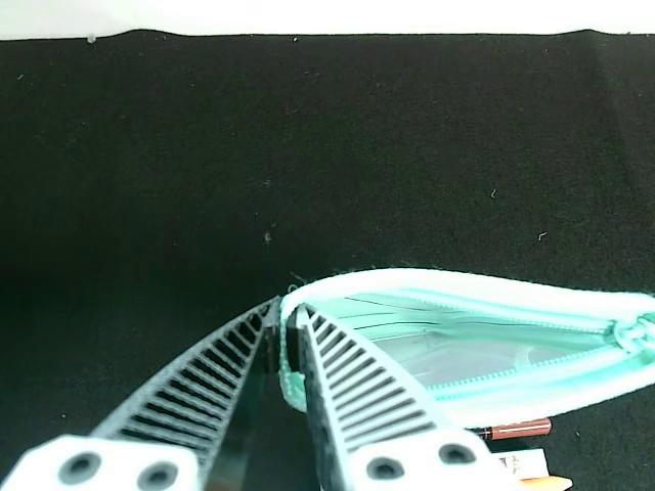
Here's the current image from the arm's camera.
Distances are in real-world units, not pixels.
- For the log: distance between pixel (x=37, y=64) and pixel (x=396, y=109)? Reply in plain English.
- About 242 mm apart.
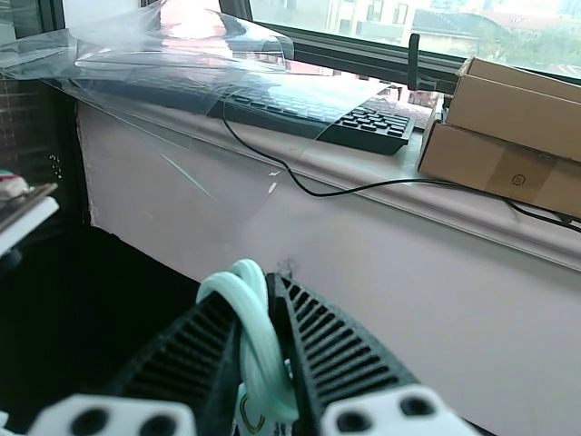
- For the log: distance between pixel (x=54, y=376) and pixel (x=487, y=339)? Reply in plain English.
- About 489 mm apart.
